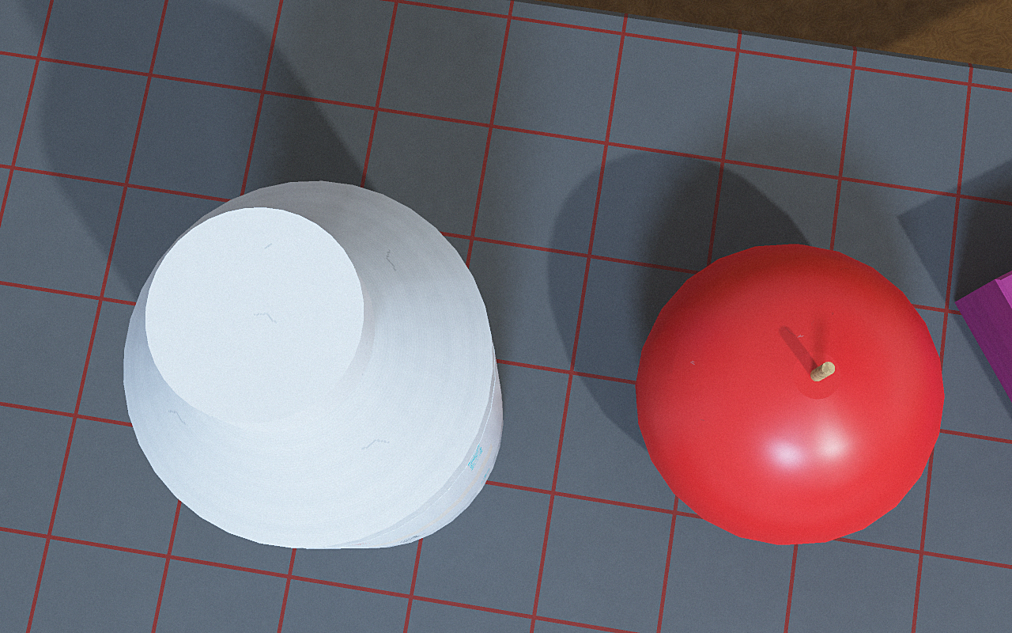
Input: Can you measure the bottle @ 315,370 to pixel 938,148, in millimeters? Just the number.
Output: 210
Input: From this vantage point, how far off is pixel 966,402, in millimeters? Just the number.
Output: 316
Input: Camera-wise, pixel 103,576 or the bottle @ 315,370, which is closer?
Output: bottle @ 315,370
Input: I want the depth gap: how far behind pixel 183,471 is pixel 938,148, in millimeters? Just the number.
Output: 118
Input: For pixel 892,54 and pixel 874,320, how much farther from the camera is the first, in millimeters? Just the number.
Output: 71
